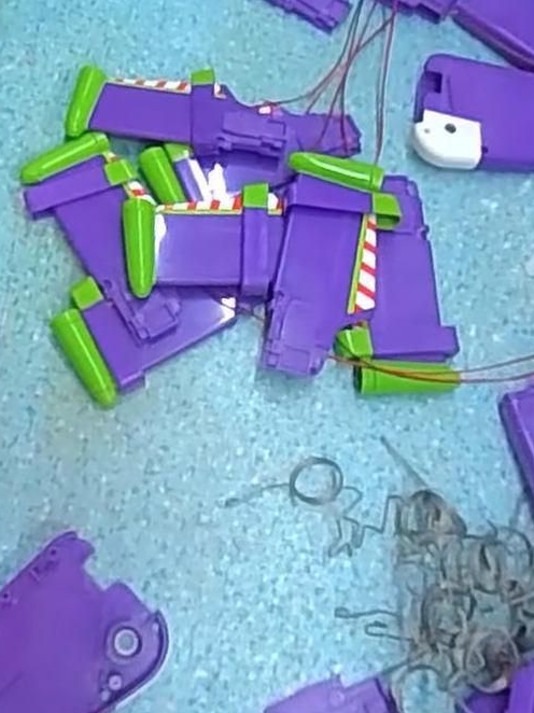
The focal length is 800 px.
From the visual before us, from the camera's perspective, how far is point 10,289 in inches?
12.05

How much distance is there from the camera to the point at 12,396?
296mm

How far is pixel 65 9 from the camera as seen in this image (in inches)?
13.52

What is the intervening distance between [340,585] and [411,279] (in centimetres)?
11.5

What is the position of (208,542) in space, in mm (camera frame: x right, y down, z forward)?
(-21, 64, 290)

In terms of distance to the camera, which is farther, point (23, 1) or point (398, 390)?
point (23, 1)

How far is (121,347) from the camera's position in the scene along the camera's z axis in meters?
0.297

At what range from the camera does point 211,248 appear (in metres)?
0.301

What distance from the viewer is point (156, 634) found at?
27.8cm

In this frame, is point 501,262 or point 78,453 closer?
point 78,453

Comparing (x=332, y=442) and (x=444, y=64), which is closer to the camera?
(x=332, y=442)

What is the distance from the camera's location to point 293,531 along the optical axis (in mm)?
294

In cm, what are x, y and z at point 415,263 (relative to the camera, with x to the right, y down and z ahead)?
(5.8, -3.7, 31.9)

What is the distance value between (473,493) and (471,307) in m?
0.071

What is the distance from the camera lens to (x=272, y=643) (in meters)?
0.284

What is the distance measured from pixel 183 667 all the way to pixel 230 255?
0.464 ft

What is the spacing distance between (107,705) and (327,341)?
139 millimetres

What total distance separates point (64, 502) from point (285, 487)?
79mm

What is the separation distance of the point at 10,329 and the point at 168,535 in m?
0.097

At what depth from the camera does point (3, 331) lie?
11.88 inches

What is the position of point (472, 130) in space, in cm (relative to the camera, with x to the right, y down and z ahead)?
(8.5, -9.4, 32.8)
